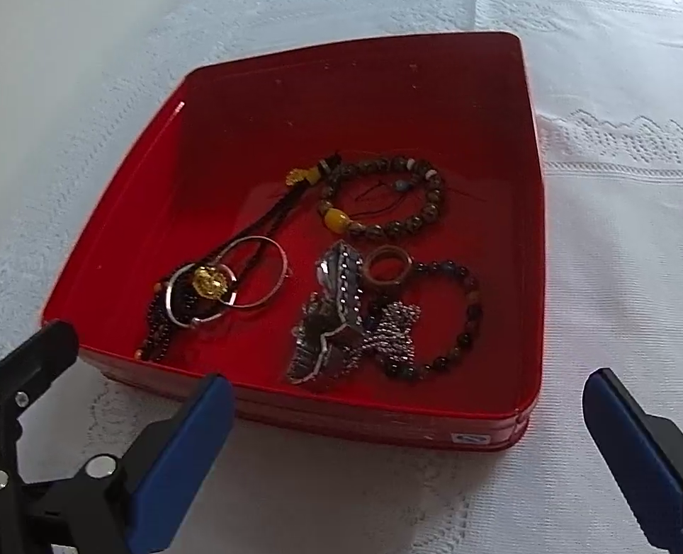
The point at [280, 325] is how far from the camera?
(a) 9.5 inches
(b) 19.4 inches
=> a
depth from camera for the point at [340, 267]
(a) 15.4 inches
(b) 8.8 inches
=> b
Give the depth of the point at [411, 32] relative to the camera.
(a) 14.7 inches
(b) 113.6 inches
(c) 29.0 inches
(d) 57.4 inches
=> a
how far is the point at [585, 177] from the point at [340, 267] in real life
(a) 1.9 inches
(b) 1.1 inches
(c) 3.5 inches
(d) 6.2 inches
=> d
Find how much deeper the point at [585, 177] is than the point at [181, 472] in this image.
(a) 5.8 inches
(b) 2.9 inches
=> a
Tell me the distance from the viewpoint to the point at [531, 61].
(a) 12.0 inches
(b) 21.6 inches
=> a
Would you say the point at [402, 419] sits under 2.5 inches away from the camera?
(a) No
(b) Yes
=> a
